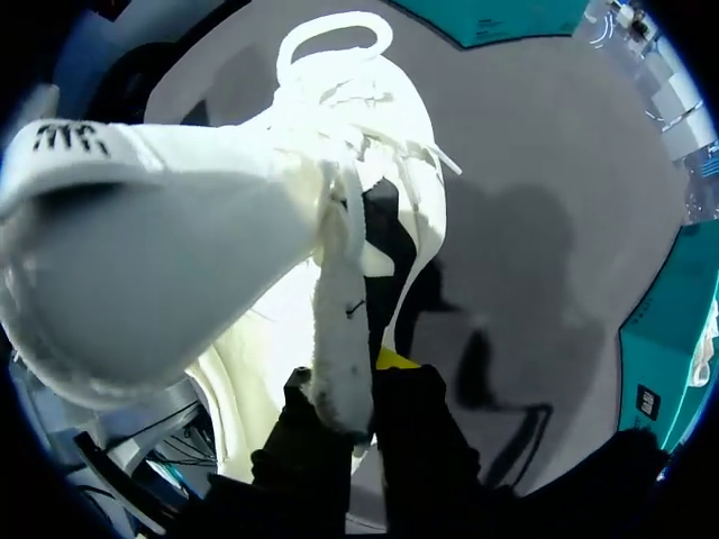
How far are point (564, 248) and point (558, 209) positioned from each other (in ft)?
0.133

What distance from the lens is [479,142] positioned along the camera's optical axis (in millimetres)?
200

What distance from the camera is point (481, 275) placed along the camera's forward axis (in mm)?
200

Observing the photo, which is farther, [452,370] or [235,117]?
[235,117]

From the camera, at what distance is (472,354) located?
0.656ft

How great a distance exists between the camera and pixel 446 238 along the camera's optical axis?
0.208 meters

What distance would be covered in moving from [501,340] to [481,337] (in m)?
0.023

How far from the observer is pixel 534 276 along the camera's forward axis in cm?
18.7

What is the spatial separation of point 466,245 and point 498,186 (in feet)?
0.221

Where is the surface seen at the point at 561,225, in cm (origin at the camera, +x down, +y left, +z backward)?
(-3.4, -20.1, -18.0)

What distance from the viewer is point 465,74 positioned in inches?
7.86

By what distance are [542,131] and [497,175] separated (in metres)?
0.093

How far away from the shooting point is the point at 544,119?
0.589 feet

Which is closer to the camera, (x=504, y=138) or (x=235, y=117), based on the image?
(x=504, y=138)

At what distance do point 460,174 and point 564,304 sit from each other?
0.174m

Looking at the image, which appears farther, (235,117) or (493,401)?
(235,117)

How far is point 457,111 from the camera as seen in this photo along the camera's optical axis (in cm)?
20.4

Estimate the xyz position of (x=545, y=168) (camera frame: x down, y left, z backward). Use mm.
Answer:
(-94, -190, -183)

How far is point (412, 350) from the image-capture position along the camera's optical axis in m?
0.213

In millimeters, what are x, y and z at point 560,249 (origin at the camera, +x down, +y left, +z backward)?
(-9, -197, -180)

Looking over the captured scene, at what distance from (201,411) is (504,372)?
2.814 feet
